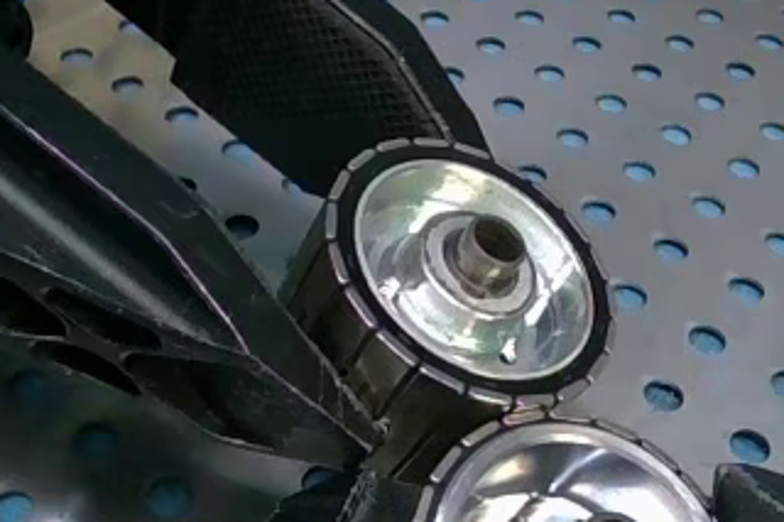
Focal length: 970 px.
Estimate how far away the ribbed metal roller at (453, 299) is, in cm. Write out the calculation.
Real size ~ 3.4 cm
Edges: (374, 151), (511, 408)
Size in pixels = sqrt((511 - 374)**2 + (408 - 151)**2) = 291 px
Depth = focal length * real size / size in pixels = 970 * 3.4 / 291 = 11.3 cm
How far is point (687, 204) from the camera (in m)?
0.177
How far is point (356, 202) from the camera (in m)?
0.107
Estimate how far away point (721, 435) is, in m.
0.147
